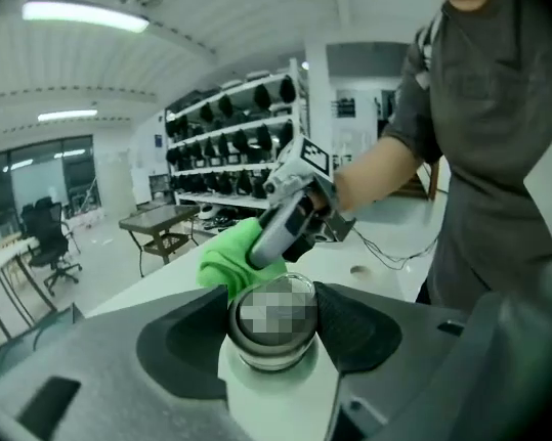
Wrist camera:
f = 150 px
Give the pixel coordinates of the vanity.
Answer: Not visible
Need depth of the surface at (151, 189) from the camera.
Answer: About 160.2 inches
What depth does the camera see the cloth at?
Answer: About 5.7 inches
